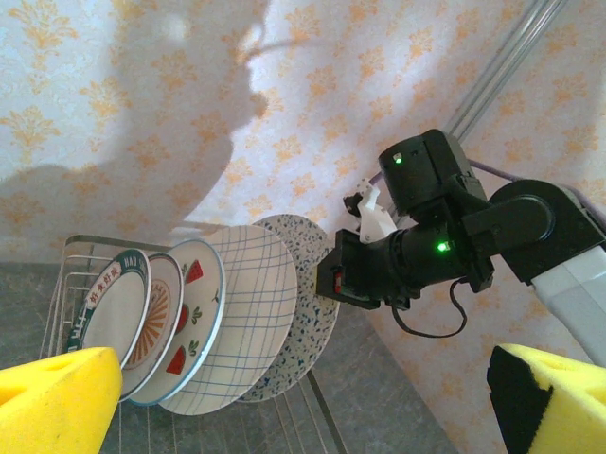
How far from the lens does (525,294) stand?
0.659 meters

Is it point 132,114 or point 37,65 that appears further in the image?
point 132,114

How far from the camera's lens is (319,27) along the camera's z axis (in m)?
0.528

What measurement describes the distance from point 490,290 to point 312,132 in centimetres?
44.9

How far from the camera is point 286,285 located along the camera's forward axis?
0.446 meters

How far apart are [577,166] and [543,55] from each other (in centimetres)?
21.9

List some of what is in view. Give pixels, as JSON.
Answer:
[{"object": "blue-speckled plate", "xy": [310, 285]}]

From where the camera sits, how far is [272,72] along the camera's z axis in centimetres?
54.1

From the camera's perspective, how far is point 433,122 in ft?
2.477

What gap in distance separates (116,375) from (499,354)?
0.313 ft

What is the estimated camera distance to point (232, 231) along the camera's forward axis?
548mm

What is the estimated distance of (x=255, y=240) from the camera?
20.28 inches

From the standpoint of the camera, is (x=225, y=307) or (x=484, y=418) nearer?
(x=225, y=307)

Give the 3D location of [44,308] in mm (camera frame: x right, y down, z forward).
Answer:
(-353, 113, 514)

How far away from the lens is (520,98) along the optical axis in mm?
694

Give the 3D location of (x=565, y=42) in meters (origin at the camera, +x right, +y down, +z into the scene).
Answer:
(0.466, -0.324, 0.643)

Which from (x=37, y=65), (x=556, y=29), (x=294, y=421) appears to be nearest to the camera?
(x=37, y=65)

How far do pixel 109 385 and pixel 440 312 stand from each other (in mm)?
785
